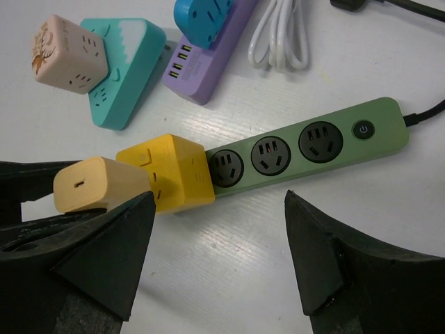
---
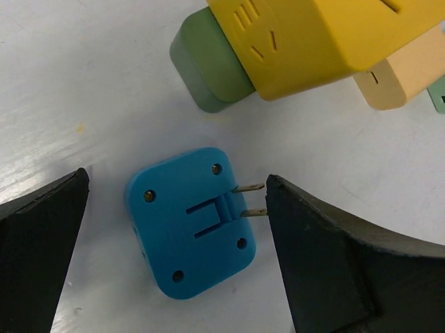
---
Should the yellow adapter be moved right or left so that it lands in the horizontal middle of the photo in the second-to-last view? Right
